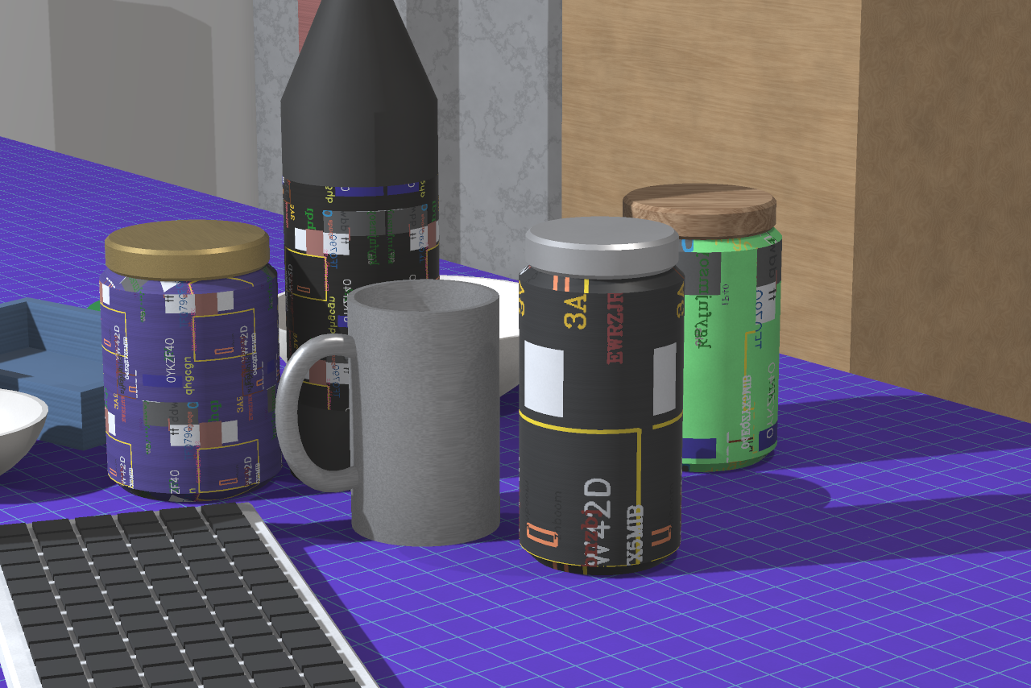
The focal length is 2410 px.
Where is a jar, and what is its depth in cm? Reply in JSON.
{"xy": [190, 359], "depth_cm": 113.6}
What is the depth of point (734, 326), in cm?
118.3
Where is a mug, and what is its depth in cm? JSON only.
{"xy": [411, 412], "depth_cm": 107.9}
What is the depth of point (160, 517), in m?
1.09
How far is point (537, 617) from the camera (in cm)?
100.5
